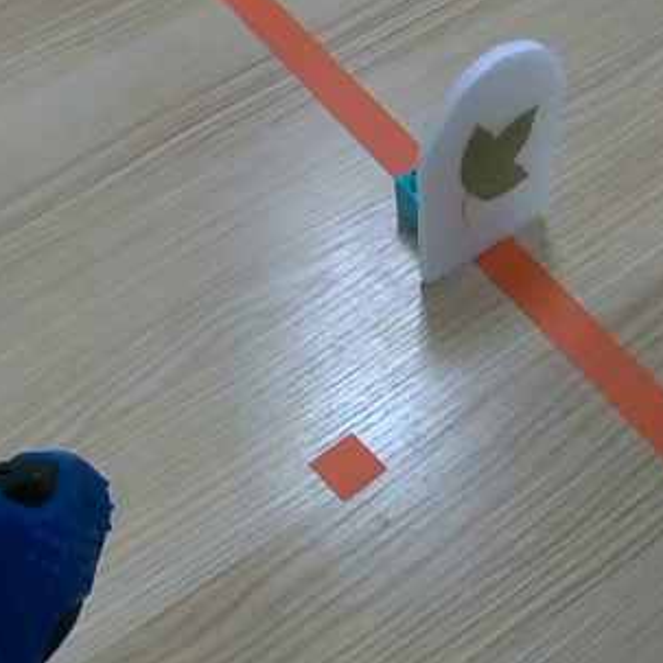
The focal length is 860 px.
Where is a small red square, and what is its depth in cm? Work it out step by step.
Pixel: (346, 464)
Opposite edges: (329, 486), (366, 449)
Apparent size = √((366 - 329)² + (486 - 449)²) = 52 px
True size ≈ 1.9 cm
Depth = focal length × true size / apparent size = 860 × 1.9 / 52 = 31.4 cm
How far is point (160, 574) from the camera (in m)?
0.29
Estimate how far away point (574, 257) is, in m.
0.34
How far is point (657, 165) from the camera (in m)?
0.36
